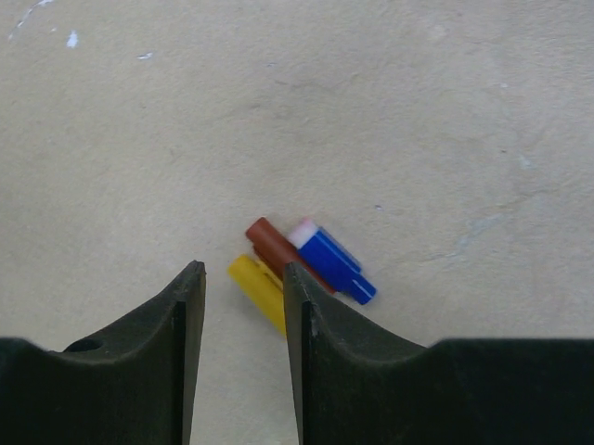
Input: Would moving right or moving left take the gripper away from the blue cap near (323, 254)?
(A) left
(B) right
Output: (A)
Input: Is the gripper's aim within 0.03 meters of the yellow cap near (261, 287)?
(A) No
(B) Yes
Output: (B)
